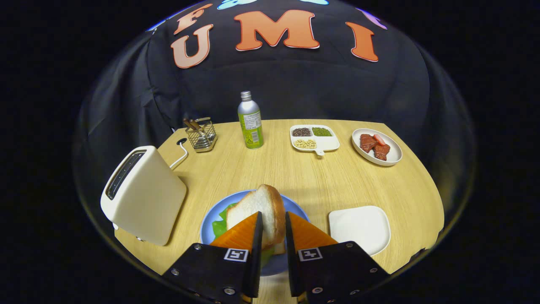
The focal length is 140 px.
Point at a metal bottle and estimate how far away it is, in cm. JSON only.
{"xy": [248, 108], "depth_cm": 35.5}
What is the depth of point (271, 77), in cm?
52.8
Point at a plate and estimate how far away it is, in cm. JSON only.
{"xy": [327, 142], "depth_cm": 43.1}
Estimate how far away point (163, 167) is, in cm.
21.7
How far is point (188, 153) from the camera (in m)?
0.447
